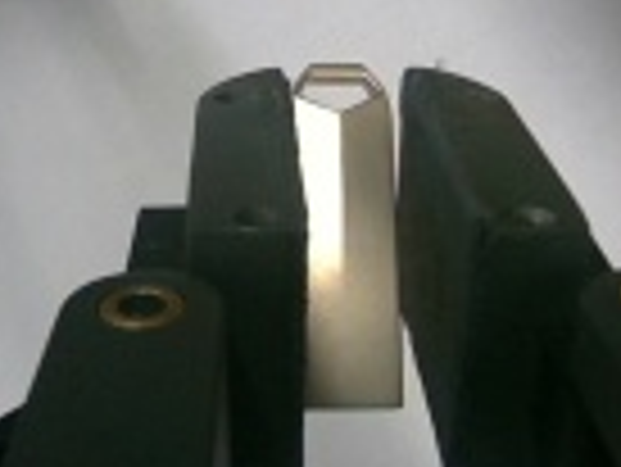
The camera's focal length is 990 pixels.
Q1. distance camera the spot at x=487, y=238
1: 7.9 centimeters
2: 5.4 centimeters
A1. 1

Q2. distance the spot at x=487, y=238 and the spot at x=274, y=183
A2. 1.8 centimeters

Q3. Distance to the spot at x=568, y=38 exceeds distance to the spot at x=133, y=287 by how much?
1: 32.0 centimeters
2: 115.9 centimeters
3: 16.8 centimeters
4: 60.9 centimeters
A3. 3

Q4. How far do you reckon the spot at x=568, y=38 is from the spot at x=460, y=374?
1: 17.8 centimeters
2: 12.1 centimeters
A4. 1

